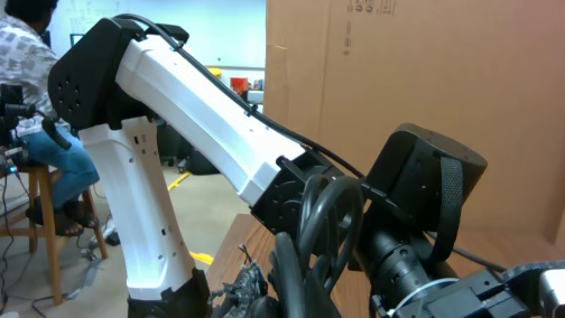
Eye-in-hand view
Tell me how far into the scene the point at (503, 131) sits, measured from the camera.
approximately 86.9 centimeters
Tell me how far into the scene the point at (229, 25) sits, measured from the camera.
approximately 336.9 centimeters
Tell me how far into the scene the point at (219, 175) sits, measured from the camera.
approximately 359.5 centimeters
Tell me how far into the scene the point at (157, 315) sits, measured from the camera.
approximately 39.3 centimeters
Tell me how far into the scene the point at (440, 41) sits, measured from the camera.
approximately 82.7 centimeters
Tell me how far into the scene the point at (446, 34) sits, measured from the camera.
approximately 82.1 centimeters
